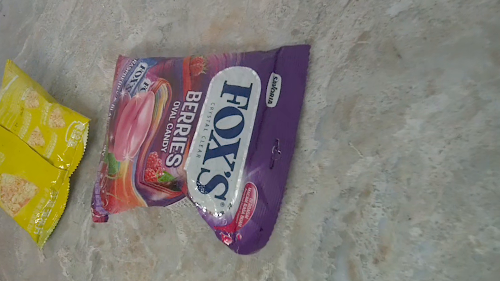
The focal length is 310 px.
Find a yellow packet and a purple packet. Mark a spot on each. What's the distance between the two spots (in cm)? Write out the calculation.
Yellow packet: at (53, 129), depth ≈ 29.5 cm
Purple packet: at (201, 116), depth ≈ 20.3 cm
Difference in the image plane ≈ 14.6 cm
Depth difference = 29.5 - 20.3 = 9.2 cm
Distance = √(difference in the image plane² + depth difference²) = √(14.6² + 9.2²) = 17.3 cm
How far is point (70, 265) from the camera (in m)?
0.296
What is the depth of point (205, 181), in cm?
18.9
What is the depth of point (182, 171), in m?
0.191
